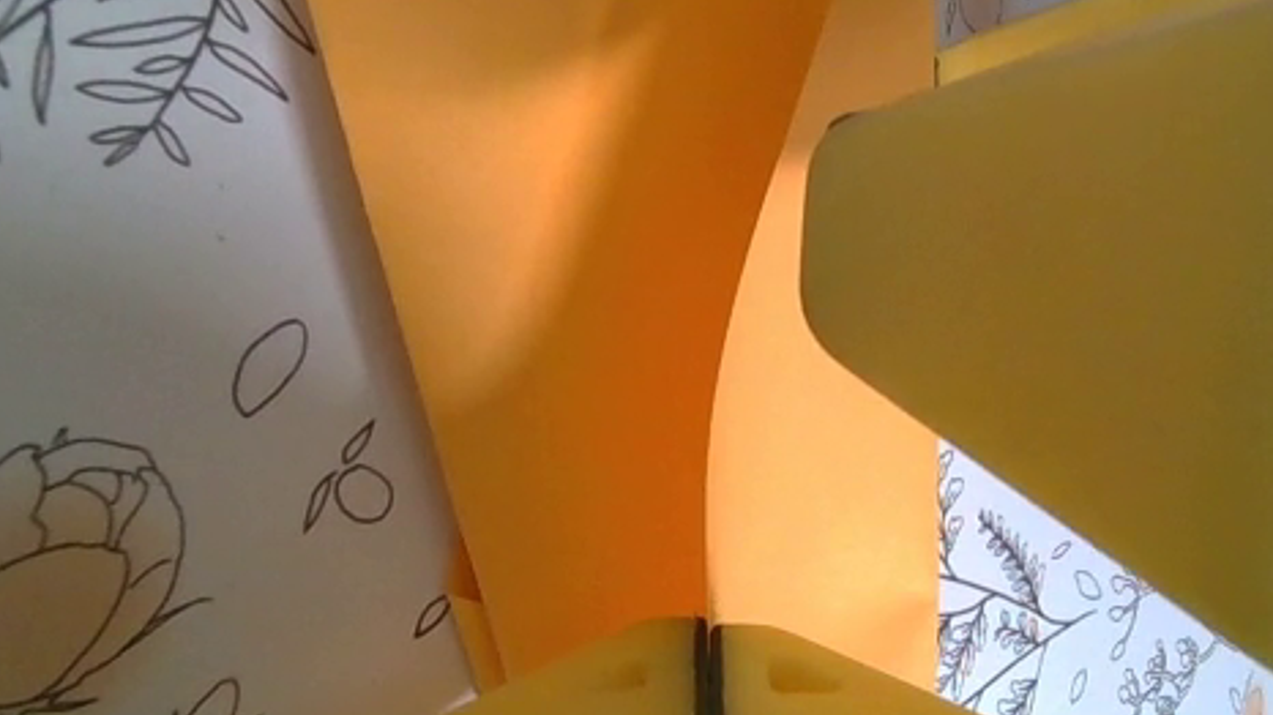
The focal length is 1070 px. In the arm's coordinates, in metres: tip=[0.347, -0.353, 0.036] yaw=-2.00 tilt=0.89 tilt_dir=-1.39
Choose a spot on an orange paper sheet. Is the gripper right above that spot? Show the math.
Orange paper sheet: at (602, 20)
Going straight down, the gripper lands at: (612, 645)
Error right in the picture ≈ -0.001 m
Error up in the picture ≈ 0.060 m
Picture right, in the arm's axes = (cos(yaw), sin(yaw)) = (cos(-2.00), sin(-2.00)) = (-0.416, -0.909)
Picture up, in the arm's axes = (-sin(yaw), cos(yaw)) = (0.909, -0.416)
Move = error right × picture right + error up × picture up = -0.001 × (-0.416, -0.909) + 0.060 × (0.909, -0.416) = (0.055, -0.024) m
Goal = tip + move = (0.347, -0.353) + (0.055, -0.024) = (0.402, -0.377) m
Distance to move = √(0.055² + (-0.024)²) = 0.060 m
Lined up (within 0.02 m)? 0.060 ≥ 0.02, so no
